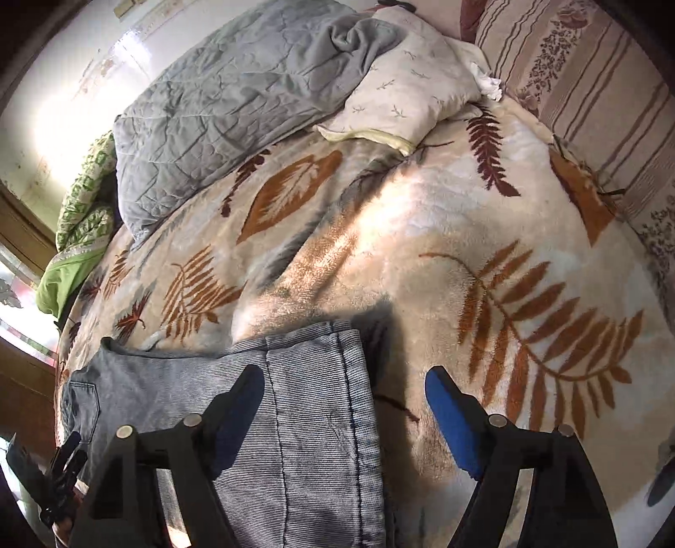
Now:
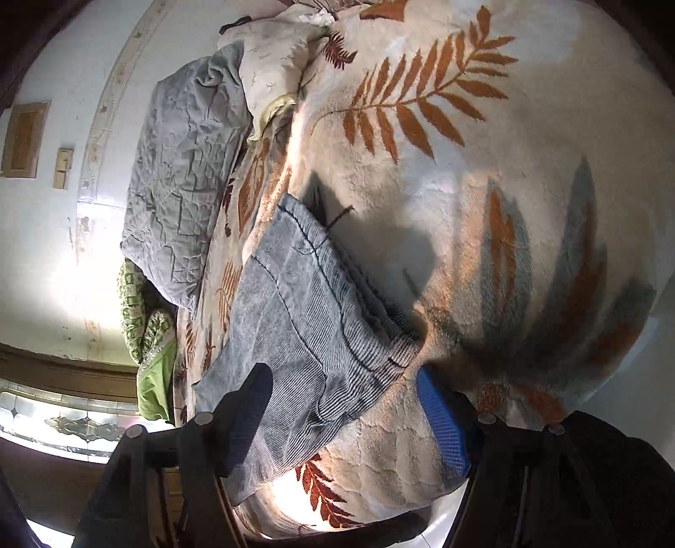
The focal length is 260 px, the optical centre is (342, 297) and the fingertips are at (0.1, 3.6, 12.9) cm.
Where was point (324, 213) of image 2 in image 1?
[375, 367]
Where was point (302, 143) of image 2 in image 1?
[395, 242]
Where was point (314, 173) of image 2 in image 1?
[389, 307]
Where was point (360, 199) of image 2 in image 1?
[430, 422]
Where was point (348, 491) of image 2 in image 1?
out of view
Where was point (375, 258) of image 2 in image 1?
[406, 485]
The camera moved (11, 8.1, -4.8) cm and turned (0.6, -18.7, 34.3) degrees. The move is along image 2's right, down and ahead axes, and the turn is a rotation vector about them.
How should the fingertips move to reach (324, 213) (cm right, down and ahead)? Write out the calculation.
Match in image 1: (375, 367)
Lens distortion: small
With the camera's turn undone = (375, 367) rotated by (-0.6, 18.7, -34.3) degrees = (504, 317)
Shift in x = 504 - 324 = 180 px
Pixels from centre = 504 - 342 = 162 px
Depth = (focal length * move right - pixels from centre * move ahead) / shift = (260 * 11 - 162 * (-4.8)) / 180 = (2860 - (-777.6)) / 180 = 3637.6 / 180 = 20.2 cm
Right of the camera ~ -1.5 cm
Down from the camera ~ -6.8 cm
From the fingertips = (right, down, depth) - fingertips = (-1.5, -6.8, 20.2) - (0.1, 3.6, 12.9) = (-1.6, -10.4, 7.3) cm
If I closed now, would that point be between the fingertips? no
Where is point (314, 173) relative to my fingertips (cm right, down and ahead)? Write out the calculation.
Match in image 1: (389, 307)
Lens distortion: small
With the camera's turn undone = (389, 307) rotated by (-0.6, 18.7, -34.3) degrees = (478, 252)
Shift in x = 478 - 314 = 164 px
Pixels from centre = 478 - 342 = 136 px
Depth = (focal length * move right - pixels from centre * move ahead) / shift = (260 * 11 - 136 * (-4.8)) / 164 = (2860 - (-652.8)) / 164 = 3512.8 / 164 = 21.4 cm
Right of the camera ~ -2.5 cm
Down from the camera ~ -11.2 cm
From the fingertips = (right, down, depth) - fingertips = (-2.5, -11.2, 21.4) - (0.1, 3.6, 12.9) = (-2.6, -14.8, 8.5) cm
If I closed now, would that point be between the fingertips? no
